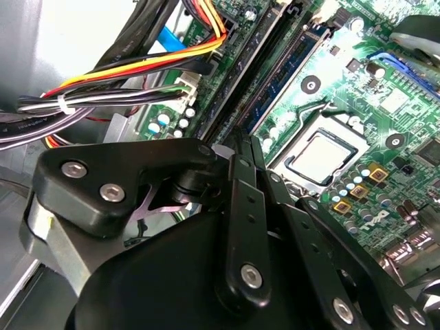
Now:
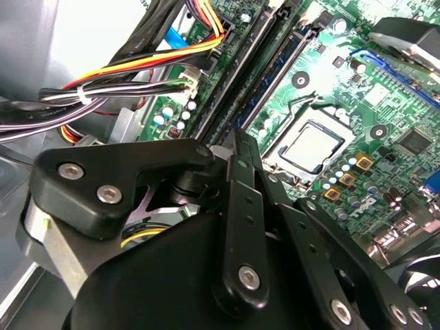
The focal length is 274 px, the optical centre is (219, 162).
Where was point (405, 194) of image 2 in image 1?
[421, 206]
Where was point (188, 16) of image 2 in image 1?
[186, 14]
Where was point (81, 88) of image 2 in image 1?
[62, 97]
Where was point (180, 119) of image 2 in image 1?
[177, 127]
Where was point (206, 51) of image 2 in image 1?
[205, 54]
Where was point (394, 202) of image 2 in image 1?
[409, 216]
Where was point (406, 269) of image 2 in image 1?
[424, 292]
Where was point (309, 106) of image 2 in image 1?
[320, 113]
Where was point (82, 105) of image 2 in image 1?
[65, 115]
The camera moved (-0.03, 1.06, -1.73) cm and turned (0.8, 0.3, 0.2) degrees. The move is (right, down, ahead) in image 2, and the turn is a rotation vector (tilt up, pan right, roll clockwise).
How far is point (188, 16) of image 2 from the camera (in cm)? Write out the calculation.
Match in image 1: (186, 14)
Lens distortion: small
Corrected for the turn = (186, 14) rotated by (-0.8, -0.3, -0.2) degrees = (184, 19)
Shift in x = 184 - 188 = -4 px, too small to triangulate
Estimated depth ≈ 17.3 cm
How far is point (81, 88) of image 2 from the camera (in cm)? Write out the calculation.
Match in image 1: (62, 97)
Lens distortion: small
Corrected for the turn = (62, 97) rotated by (-0.8, -0.3, -0.2) degrees = (60, 101)
Shift in x = 60 - 81 = -21 px
Pixels from centre = 60 - 219 = -159 px
Depth = (focal length × move right - pixels from centre × move ahead) / shift = (274 × (-0.03) - (-159) × (-1.73)) / (-21) = (-8.22 - 275.07) / (-21) = -283.29 / (-21) = 13.5 cm
